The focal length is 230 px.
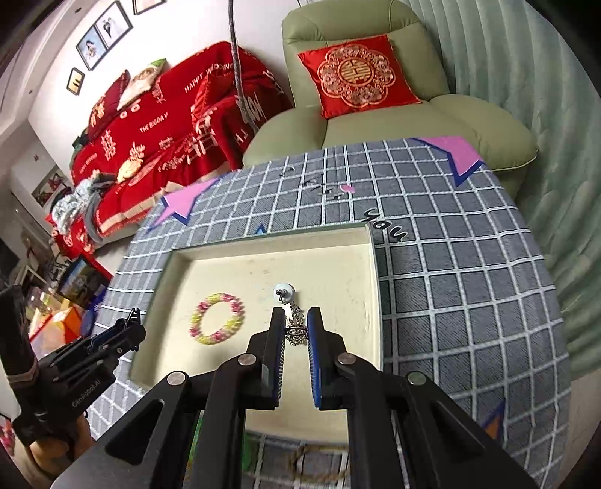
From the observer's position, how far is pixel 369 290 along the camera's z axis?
0.746ft

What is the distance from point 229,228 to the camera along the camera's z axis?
361mm

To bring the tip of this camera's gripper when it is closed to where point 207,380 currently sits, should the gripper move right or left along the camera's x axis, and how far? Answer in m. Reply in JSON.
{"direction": "left", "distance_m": 0.031}

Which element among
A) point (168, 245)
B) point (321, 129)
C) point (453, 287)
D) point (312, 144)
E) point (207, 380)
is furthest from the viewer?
point (321, 129)

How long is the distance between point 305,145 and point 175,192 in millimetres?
385

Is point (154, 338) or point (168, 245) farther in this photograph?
point (168, 245)

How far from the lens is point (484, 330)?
0.161m

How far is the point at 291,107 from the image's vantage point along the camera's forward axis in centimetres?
127.7

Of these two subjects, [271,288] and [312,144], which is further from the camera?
[312,144]

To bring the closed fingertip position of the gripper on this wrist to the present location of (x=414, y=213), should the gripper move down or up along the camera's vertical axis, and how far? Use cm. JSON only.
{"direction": "up", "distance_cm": 9.3}

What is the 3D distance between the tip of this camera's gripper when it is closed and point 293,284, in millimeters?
130

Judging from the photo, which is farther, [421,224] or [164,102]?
[164,102]

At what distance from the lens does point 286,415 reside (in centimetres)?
17.8

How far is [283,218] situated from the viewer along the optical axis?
1.093 ft

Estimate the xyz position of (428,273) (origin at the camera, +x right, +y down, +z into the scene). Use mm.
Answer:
(143, 17, 216)

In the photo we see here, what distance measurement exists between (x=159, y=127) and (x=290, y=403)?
180.1 centimetres

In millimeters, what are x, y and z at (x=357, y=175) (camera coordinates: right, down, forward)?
(100, -130, 341)

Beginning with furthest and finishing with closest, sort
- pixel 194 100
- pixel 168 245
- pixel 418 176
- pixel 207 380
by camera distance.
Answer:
pixel 194 100 > pixel 168 245 > pixel 418 176 > pixel 207 380

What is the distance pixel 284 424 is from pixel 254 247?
21.1 cm

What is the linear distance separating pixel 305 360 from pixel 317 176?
11.19 inches

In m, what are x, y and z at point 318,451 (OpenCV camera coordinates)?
(0.021, 0.171, 0.149)

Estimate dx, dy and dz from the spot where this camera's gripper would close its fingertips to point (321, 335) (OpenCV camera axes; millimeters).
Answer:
(10, -5, -40)

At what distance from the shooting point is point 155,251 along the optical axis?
0.406 meters

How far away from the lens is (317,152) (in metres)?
0.424

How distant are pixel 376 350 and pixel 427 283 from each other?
9.2 cm

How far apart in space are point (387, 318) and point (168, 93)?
1.759m

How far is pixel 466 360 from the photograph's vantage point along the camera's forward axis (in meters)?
0.153
